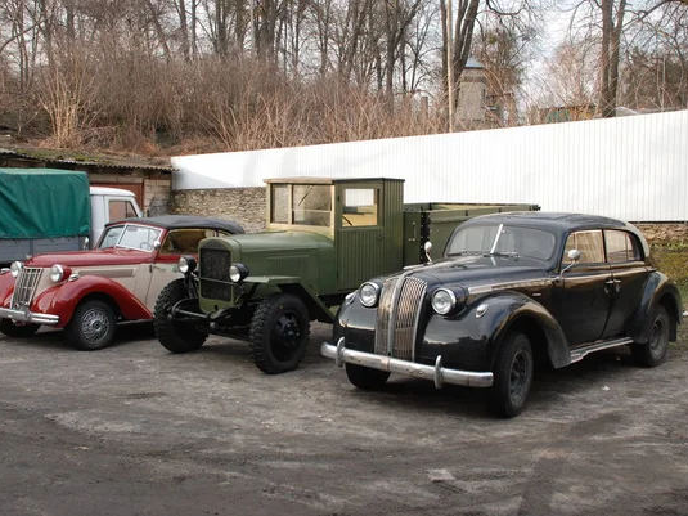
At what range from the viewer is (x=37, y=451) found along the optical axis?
526cm

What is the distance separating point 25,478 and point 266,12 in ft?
120

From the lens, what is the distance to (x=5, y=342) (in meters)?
10.0

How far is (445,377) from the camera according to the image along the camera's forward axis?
19.6ft

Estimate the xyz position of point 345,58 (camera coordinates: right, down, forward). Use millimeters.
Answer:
(65, -10605, 39601)

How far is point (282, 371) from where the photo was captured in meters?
8.05

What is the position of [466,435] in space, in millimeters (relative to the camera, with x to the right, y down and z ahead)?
(955, 1388, 5839)

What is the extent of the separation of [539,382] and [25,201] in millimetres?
8633

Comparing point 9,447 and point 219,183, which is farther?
point 219,183

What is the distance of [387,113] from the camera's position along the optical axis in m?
23.2

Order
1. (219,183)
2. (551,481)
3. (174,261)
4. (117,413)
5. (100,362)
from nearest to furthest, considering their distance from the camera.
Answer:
(551,481) < (117,413) < (100,362) < (174,261) < (219,183)

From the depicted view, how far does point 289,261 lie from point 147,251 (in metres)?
2.72

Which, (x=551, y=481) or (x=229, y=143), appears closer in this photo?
(x=551, y=481)

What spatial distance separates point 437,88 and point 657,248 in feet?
43.5

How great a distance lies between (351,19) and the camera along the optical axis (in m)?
40.0

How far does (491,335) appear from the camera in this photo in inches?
236

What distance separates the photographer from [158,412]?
253 inches

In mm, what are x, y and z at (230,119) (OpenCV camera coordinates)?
(-4642, -5695, 30436)

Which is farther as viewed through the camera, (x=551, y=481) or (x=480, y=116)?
(x=480, y=116)

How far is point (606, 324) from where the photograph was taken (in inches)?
301

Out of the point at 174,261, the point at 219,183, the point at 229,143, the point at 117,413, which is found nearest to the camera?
the point at 117,413

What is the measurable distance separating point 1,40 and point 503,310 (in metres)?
30.4

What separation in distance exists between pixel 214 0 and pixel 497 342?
37.4 meters
